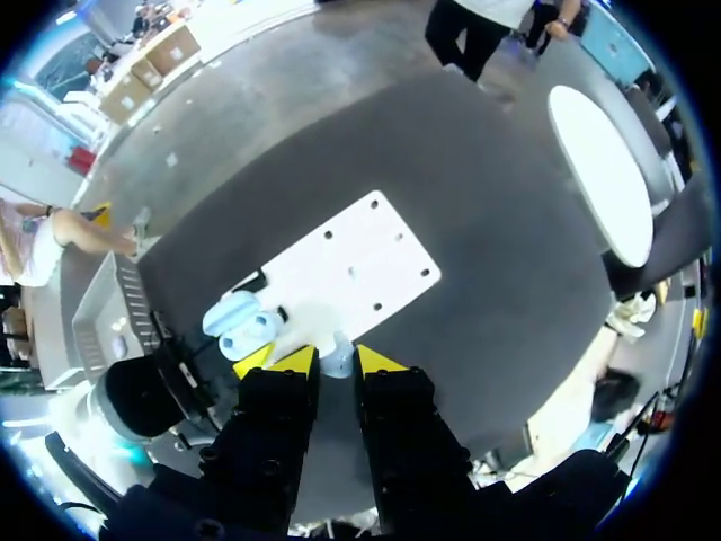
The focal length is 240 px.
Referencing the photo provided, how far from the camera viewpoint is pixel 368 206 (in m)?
0.34

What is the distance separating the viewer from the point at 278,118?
124.2cm

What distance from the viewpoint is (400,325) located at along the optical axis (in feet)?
1.03

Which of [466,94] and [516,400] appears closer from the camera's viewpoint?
[516,400]

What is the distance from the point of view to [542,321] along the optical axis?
0.29 metres

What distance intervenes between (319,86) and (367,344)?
160.9cm

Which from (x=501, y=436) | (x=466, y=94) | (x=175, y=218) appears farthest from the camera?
(x=175, y=218)

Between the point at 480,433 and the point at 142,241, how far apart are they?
1886 millimetres

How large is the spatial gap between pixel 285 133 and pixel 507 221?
4.220 ft

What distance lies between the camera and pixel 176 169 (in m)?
1.27

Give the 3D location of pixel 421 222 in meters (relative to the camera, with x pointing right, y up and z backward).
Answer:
(0.110, 0.059, -0.334)

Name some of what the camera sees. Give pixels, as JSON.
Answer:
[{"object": "small pale earbud", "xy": [336, 353]}]

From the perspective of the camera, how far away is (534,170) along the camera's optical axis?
324 mm

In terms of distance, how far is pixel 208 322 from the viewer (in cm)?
14.3

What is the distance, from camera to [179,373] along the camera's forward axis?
158mm

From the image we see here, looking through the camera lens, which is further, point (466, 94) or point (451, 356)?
point (466, 94)

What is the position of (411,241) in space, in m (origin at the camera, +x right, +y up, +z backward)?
(0.091, 0.029, -0.324)

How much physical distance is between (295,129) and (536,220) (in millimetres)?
1305
